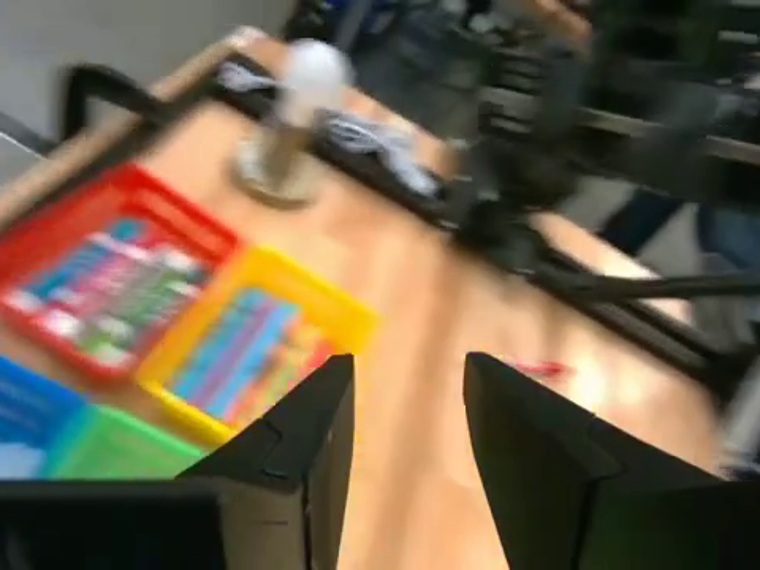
1. How much more forward travel do the fingers need to be level with the blue bin located at (x=13, y=409), in m? Use a full sentence.
The approach-axis offset between the TCP and the blue bin located at (x=13, y=409) is 0.156 metres.
2. Need to know: does aligning with the blue bin located at (x=13, y=409) require a leftward move of the jaws? True or false?
true
3. Please tell me how far I should go up or down in the gripper's frame to center on the blue bin located at (x=13, y=409). Report lengths in m. Use a full sentence.
In the gripper's frame, the blue bin located at (x=13, y=409) sits relative to its pointing line, up or down, at 0.111 metres down.
